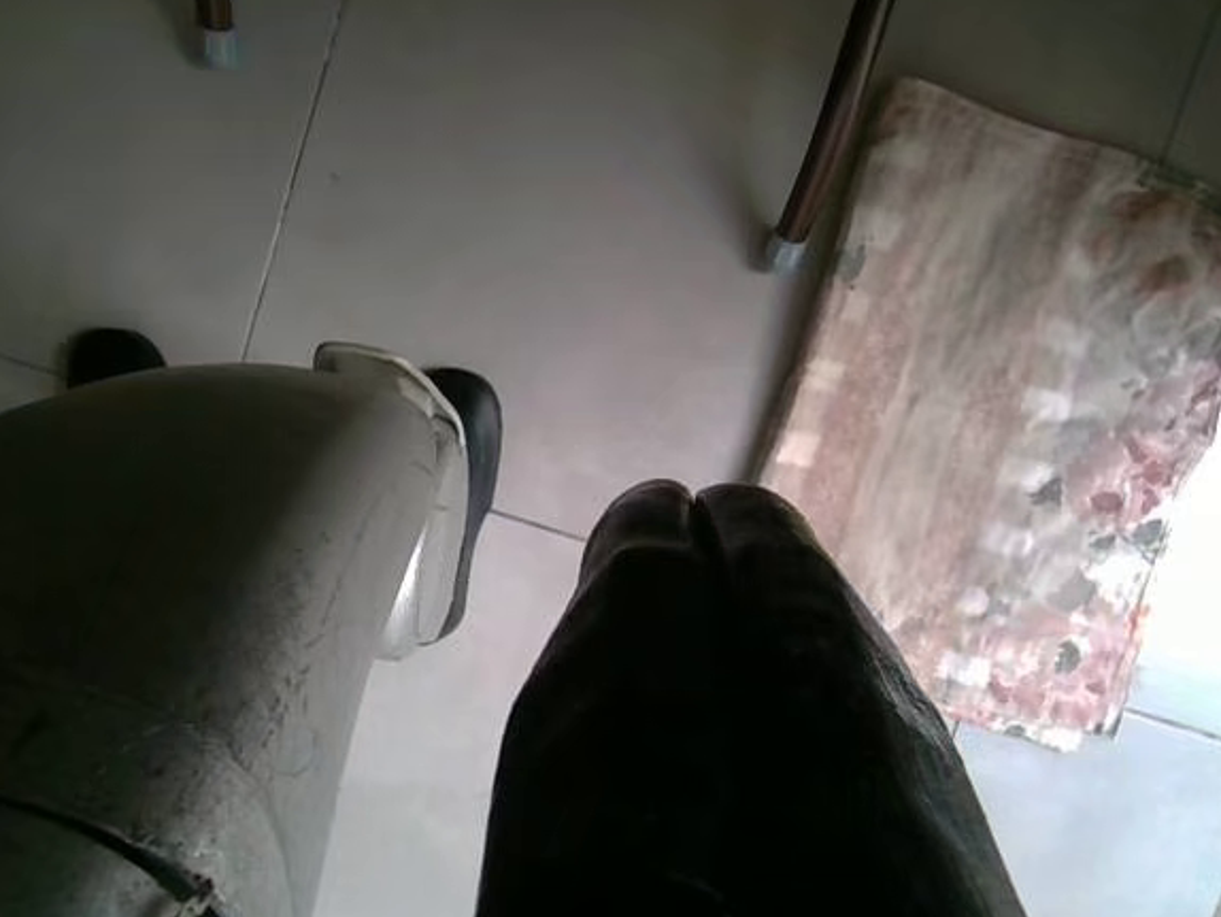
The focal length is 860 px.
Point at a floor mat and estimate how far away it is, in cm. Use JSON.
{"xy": [1034, 415], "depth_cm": 63.8}
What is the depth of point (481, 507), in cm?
62.3
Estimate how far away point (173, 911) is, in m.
0.08
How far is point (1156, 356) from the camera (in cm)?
63.1
